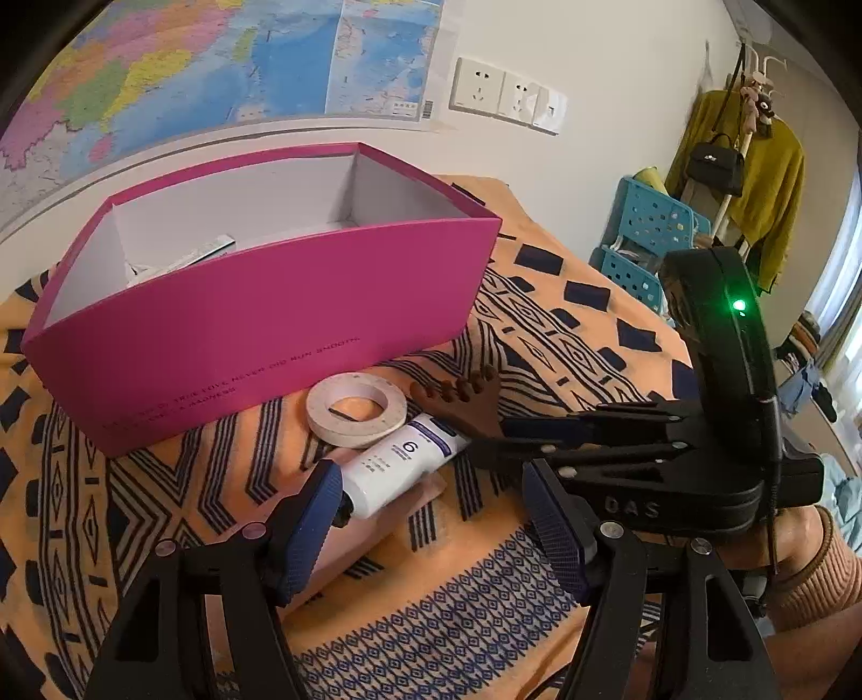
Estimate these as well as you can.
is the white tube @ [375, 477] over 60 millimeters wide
No
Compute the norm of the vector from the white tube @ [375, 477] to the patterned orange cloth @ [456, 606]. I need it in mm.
76
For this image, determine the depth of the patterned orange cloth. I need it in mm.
131
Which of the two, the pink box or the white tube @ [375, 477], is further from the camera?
pink box
